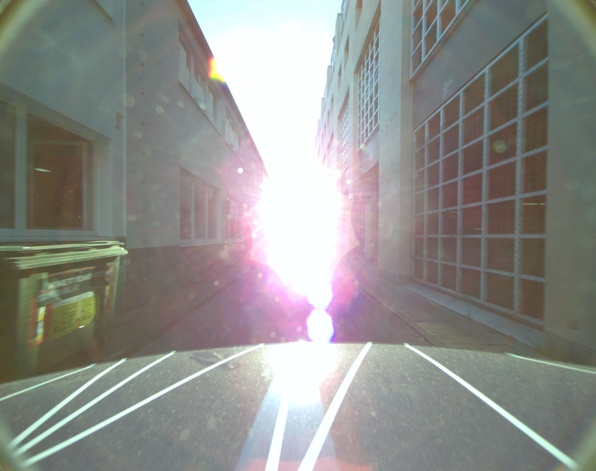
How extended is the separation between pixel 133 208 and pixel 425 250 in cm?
658

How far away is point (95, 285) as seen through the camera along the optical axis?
2388mm

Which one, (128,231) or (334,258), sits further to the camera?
(334,258)

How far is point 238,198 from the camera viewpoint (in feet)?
34.0

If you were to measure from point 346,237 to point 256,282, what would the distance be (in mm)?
10491

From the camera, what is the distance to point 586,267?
2.15m

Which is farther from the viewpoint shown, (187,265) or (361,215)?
(361,215)

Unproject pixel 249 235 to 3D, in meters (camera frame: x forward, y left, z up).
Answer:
(16.23, 3.88, 0.17)

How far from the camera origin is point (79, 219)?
331cm

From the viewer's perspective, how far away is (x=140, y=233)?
4049 mm

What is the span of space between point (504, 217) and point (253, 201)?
1227 centimetres

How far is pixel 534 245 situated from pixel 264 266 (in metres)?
10.4

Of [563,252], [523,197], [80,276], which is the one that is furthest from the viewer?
[523,197]

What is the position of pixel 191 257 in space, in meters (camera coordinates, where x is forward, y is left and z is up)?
(5.95, 3.06, -0.57)

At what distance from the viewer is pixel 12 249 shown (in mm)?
2464

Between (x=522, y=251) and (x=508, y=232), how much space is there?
0.32 metres

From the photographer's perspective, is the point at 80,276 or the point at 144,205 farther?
the point at 144,205

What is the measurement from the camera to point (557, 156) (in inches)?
93.8

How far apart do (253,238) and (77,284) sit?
1436 centimetres

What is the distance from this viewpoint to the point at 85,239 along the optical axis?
3335mm

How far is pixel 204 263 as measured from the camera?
6.81 metres

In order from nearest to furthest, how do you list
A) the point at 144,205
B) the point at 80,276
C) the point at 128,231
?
the point at 80,276, the point at 128,231, the point at 144,205

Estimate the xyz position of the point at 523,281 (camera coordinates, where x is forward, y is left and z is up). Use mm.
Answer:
(3149, -3375, -653)
